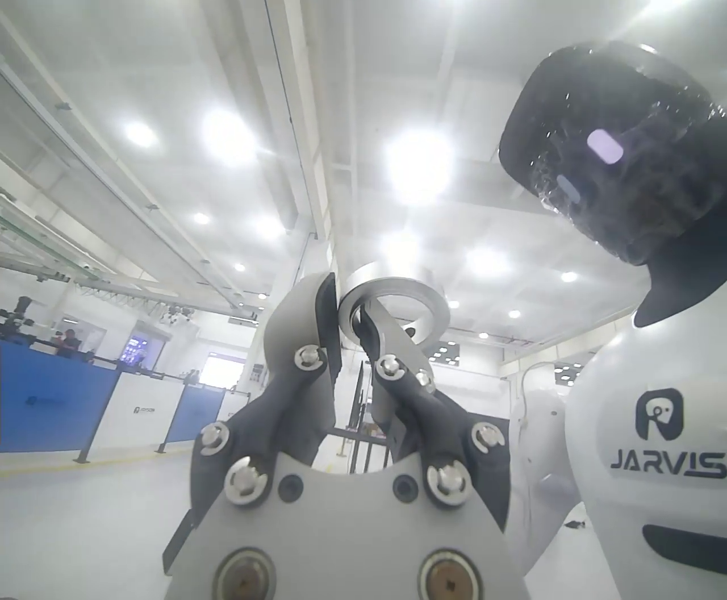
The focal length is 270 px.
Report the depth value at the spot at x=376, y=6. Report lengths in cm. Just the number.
325

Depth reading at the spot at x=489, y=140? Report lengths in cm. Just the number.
419

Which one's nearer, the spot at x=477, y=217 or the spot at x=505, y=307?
spot at x=477, y=217

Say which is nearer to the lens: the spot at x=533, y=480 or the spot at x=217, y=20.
spot at x=533, y=480

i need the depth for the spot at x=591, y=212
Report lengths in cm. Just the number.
26

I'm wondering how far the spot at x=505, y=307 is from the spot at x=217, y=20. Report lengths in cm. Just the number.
814

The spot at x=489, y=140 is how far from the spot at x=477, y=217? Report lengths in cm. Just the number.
154

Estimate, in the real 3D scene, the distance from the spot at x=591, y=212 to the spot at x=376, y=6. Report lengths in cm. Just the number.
476

